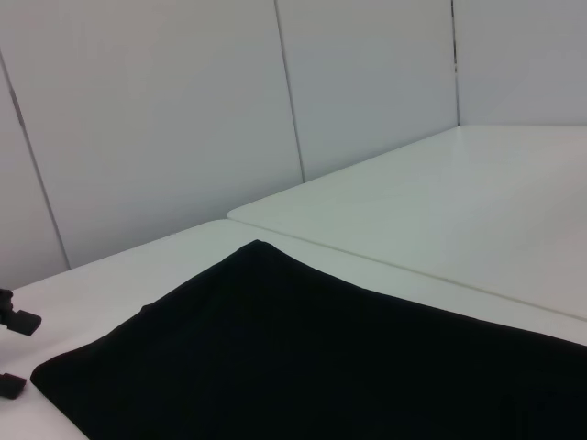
Q1. What's the spatial distance between the surface at <474, 125> and the surface at <281, 155>?
A1. 438 millimetres

Q2. I'd like the distance from the camera to the surface at <176, 357>.
A2. 450 millimetres

Q3. Give the depth of the surface at <281, 155> relative to the camera.
A3. 920 millimetres

Q4. In terms of depth, which comes first from the camera: the surface at <105, 80> or the surface at <474, 125>?
A4. the surface at <105, 80>

